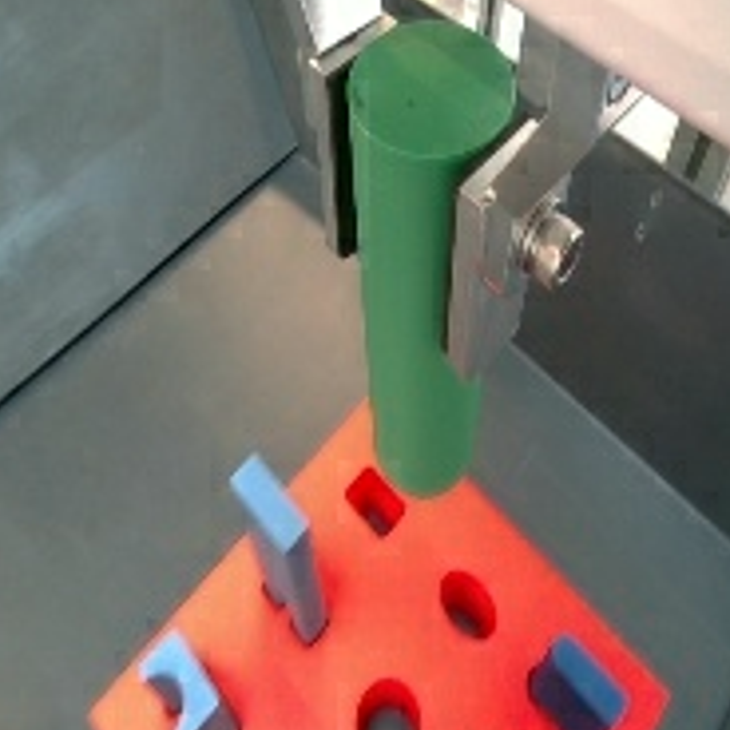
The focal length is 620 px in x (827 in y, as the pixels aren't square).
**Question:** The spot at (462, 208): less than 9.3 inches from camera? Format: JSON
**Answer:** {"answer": true}

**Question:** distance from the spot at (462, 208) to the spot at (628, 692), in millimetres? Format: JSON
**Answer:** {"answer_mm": 304}

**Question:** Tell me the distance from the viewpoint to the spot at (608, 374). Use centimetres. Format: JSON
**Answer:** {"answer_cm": 44.7}

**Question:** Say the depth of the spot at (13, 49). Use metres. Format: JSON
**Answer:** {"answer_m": 0.497}

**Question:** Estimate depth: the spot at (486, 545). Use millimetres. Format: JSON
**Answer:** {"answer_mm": 377}

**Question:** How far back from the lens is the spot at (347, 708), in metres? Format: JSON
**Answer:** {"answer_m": 0.337}

